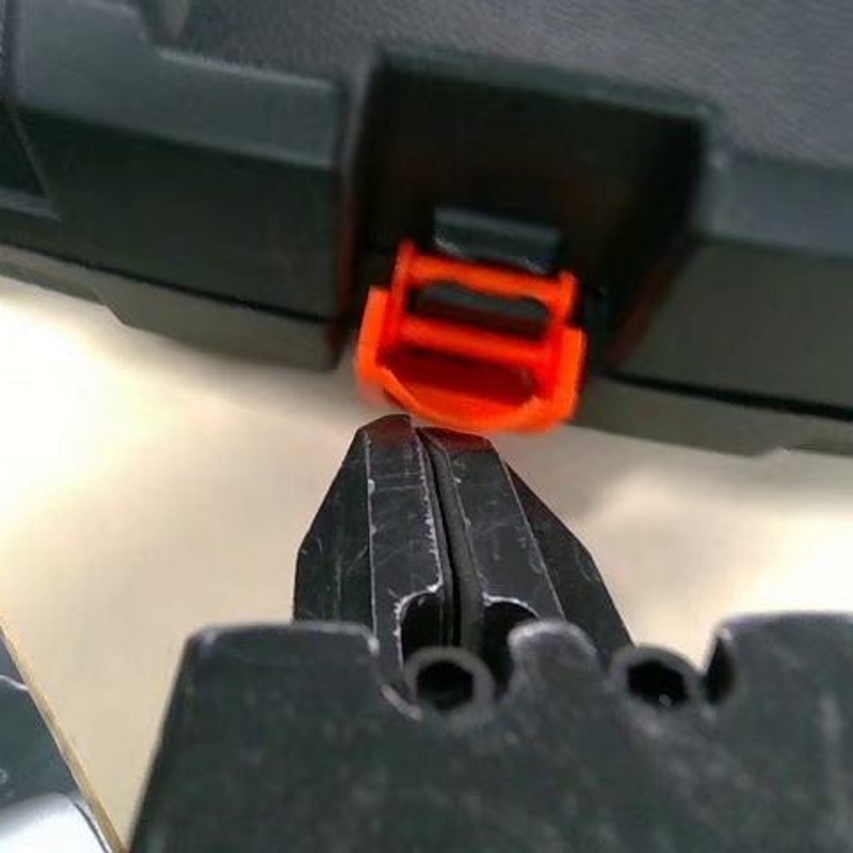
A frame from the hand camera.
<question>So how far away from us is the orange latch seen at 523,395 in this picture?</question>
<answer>8.5 cm</answer>
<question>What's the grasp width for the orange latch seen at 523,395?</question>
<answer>2.7 cm</answer>
